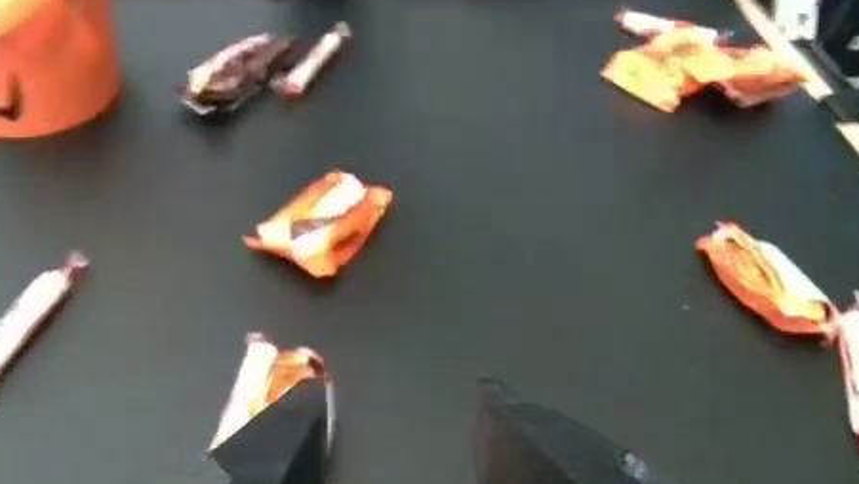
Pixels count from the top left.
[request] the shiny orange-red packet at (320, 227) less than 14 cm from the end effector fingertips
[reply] no
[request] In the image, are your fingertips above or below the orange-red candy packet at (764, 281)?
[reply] below
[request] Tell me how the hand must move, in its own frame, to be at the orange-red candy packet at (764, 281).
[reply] 20.0 cm to the right, then 3.6 cm down, then 19.7 cm forward
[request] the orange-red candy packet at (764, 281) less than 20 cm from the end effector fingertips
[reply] no
